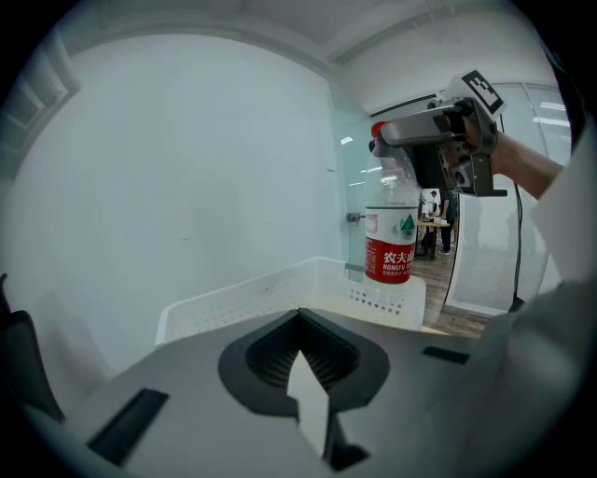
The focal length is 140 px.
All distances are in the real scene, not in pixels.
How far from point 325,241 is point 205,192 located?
2.862 feet

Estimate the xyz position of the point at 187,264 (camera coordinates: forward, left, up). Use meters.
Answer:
(0.569, 0.525, -0.122)

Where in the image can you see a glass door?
[485, 252]

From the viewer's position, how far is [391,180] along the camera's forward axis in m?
0.13

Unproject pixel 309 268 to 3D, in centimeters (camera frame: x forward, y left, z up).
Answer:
(36.4, -3.0, -7.7)

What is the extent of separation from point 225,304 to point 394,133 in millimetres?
341

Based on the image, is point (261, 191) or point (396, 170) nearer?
point (396, 170)

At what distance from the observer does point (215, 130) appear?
55.7cm

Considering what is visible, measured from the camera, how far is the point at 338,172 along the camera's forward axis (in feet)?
3.69

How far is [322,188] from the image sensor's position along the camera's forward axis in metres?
1.04

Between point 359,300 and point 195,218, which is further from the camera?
point 195,218

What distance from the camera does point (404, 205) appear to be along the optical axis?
12.4 cm

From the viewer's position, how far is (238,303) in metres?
0.24

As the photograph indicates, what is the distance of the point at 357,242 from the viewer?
121.4 cm

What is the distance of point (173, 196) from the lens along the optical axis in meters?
0.50

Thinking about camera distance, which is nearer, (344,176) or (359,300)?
(359,300)

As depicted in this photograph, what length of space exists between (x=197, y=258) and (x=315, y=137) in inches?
44.82

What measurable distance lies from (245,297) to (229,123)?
0.86 m

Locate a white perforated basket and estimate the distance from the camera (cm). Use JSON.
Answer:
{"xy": [270, 297], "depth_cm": 29.0}
